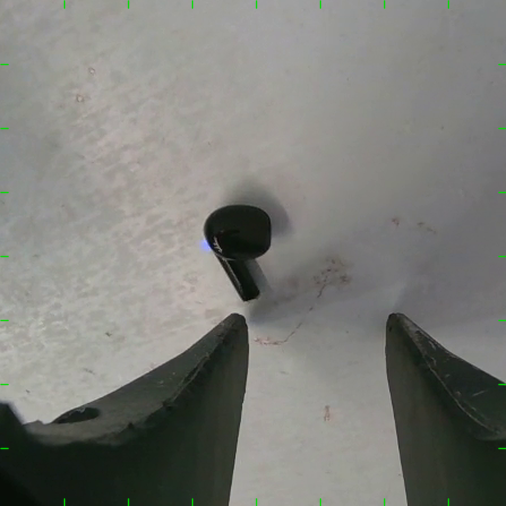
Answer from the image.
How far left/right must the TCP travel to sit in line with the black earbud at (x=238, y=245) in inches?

For the black earbud at (x=238, y=245): 0.8 inches left.

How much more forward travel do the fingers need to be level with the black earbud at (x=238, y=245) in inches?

Around 0.3 inches to go.

